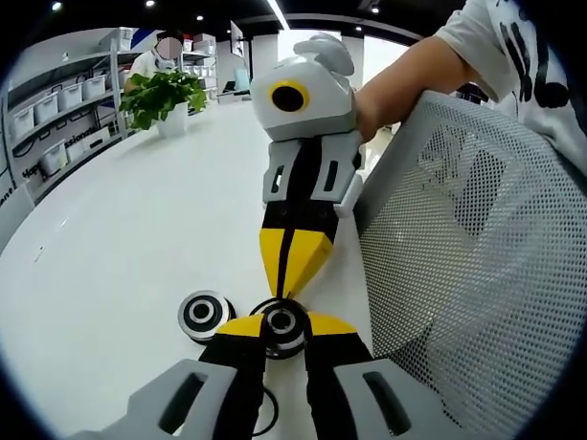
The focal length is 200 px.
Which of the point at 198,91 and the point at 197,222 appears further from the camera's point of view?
the point at 198,91

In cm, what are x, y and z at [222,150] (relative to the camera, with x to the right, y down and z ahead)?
(-16.8, -16.5, 44.3)

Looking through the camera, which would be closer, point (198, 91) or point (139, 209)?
point (139, 209)

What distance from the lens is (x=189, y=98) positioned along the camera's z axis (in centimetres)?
57.8

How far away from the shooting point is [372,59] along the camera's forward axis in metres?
3.674

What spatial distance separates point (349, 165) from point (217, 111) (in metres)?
1.243

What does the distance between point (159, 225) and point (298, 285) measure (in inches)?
8.44

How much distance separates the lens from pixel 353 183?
0.438ft

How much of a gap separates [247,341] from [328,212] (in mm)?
90

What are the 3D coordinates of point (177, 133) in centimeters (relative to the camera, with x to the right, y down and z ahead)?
(-45.4, -34.1, 65.1)

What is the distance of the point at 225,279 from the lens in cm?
17.3

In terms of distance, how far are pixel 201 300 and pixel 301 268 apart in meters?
0.080

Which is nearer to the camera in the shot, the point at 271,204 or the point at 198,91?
the point at 271,204

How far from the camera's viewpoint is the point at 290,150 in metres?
0.166

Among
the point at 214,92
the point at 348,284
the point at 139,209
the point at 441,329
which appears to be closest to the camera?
the point at 441,329

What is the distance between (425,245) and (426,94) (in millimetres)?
183

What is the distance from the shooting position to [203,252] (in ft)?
0.651

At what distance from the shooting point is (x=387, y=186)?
0.784ft

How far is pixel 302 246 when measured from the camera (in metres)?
0.128

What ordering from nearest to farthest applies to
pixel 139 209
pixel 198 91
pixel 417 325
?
pixel 417 325, pixel 139 209, pixel 198 91

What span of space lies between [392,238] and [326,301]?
0.105 m

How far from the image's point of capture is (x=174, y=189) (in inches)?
12.00

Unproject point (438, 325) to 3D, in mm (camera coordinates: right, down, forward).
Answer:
(113, 83, 113)
